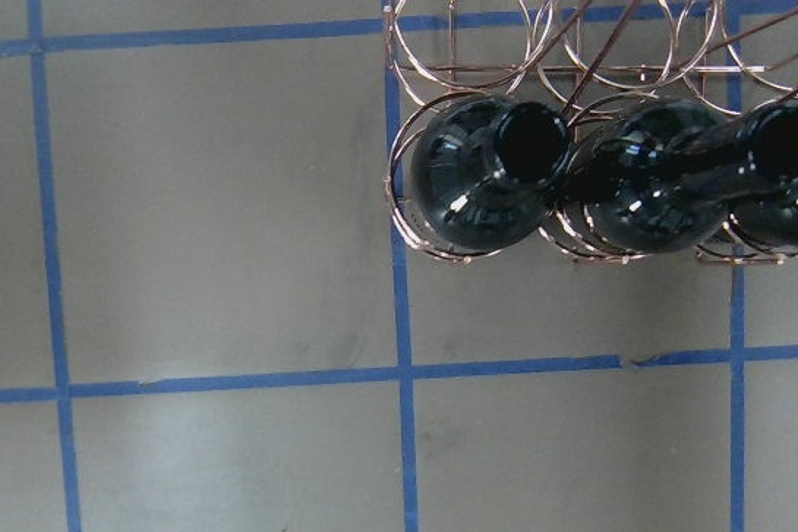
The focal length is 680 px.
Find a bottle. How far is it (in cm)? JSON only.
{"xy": [491, 157], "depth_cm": 22.5}
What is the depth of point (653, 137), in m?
0.302
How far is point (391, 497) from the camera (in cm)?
49.1
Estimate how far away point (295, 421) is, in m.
0.486
